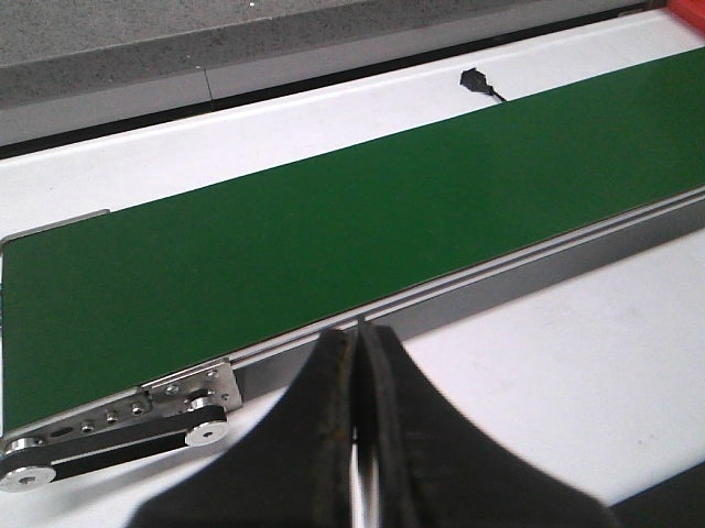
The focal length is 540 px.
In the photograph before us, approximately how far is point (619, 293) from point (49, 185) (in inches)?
20.54

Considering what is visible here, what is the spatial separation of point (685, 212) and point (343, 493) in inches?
18.29

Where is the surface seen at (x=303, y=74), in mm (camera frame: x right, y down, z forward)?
(-56, -185, 606)

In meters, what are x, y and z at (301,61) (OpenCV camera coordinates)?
(-0.057, -0.195, 0.590)

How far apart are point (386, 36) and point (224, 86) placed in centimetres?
18.7

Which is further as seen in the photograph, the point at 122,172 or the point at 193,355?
the point at 122,172

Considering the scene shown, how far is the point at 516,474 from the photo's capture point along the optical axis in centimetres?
6.5

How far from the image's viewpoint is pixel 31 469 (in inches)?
11.40

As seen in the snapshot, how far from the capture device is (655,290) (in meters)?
0.441

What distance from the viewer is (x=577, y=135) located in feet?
1.498

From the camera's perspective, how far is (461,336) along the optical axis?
1.366 ft

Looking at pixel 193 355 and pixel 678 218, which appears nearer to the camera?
pixel 193 355

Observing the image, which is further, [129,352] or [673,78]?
[673,78]

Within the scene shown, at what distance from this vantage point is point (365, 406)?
10.9 cm

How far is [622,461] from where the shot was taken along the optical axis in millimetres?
356

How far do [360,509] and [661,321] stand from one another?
0.284 m

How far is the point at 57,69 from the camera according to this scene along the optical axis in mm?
499

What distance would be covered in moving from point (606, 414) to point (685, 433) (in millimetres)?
51

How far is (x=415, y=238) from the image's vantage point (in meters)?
0.390

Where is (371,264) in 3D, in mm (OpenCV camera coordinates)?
(13, 17, 375)

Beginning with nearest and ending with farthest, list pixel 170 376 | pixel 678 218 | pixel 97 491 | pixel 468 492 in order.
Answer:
pixel 468 492 < pixel 170 376 < pixel 97 491 < pixel 678 218

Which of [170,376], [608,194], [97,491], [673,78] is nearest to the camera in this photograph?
[170,376]

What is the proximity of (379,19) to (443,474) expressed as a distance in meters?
0.578
